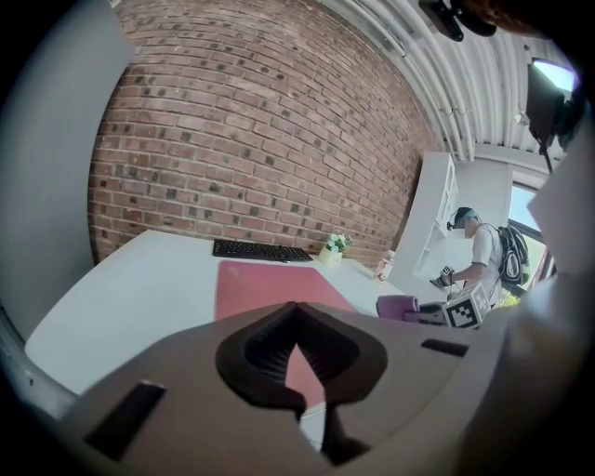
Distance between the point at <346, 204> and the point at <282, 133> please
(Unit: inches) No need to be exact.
Estimated: 21 inches.

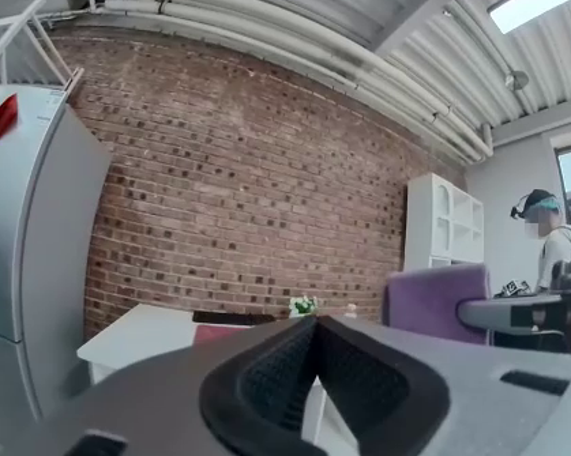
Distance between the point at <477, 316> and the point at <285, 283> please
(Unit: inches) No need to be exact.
Estimated: 46 inches.

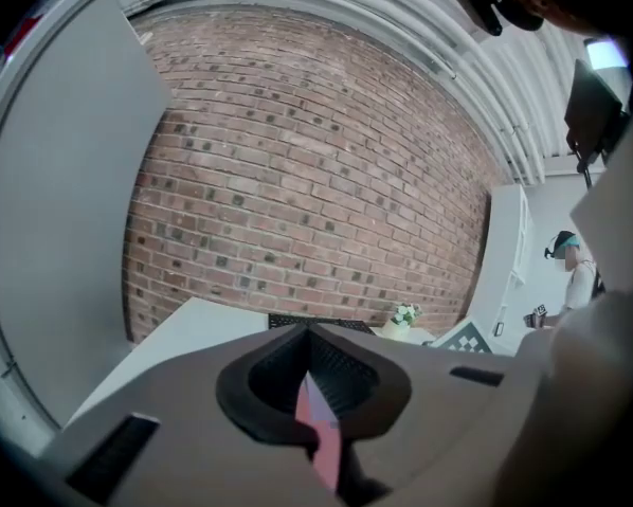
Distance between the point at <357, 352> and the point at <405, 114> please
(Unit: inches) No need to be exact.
Estimated: 43 inches.

